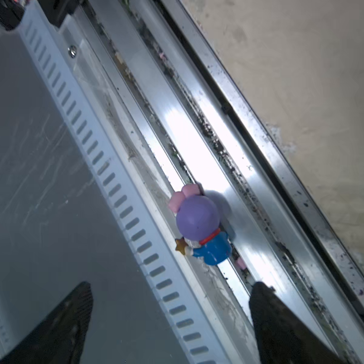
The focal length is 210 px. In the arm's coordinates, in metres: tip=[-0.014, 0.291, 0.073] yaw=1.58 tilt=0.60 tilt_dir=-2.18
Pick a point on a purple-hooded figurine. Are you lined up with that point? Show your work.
Purple-hooded figurine: at (198, 225)
Going straight down, the gripper lands at: (202, 254)
Error right in the image ≈ -0.003 m
Error up in the image ≈ 0.018 m
Image right, in the arm's axes = (cos(yaw), sin(yaw)) = (cos(1.58), sin(1.58)) = (-0.009, 1.000)
Image up, in the arm's axes = (-sin(yaw), cos(yaw)) = (-1.000, -0.009)
Move = error right · image right + error up · image up = -0.003 · (-0.009, 1.000) + 0.018 · (-1.000, -0.009) = (-0.018, -0.003) m
Target = tip + move = (-0.014, 0.291) + (-0.018, -0.003) = (-0.032, 0.288) m
Length of the move = √((-0.018)² + (-0.003)²) = 0.018 m
Lined up (within 0.02 m)? 0.018 < 0.02, so yes
